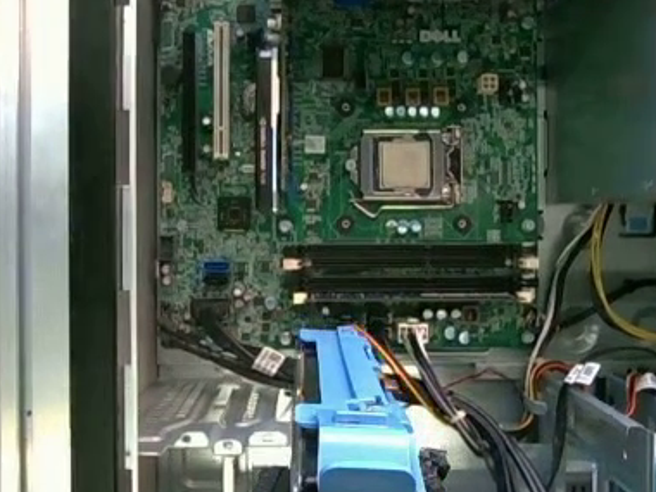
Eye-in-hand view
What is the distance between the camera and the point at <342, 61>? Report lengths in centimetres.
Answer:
Maybe 43.6 centimetres.
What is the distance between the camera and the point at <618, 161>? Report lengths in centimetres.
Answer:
Maybe 34.9 centimetres.
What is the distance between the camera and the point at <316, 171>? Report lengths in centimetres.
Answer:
Maybe 43.8 centimetres.
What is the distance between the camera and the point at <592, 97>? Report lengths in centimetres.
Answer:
Maybe 38.1 centimetres.
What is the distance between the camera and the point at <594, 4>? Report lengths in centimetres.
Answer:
Maybe 37.5 centimetres.
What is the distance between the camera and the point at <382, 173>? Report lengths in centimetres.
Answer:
Maybe 43.5 centimetres.
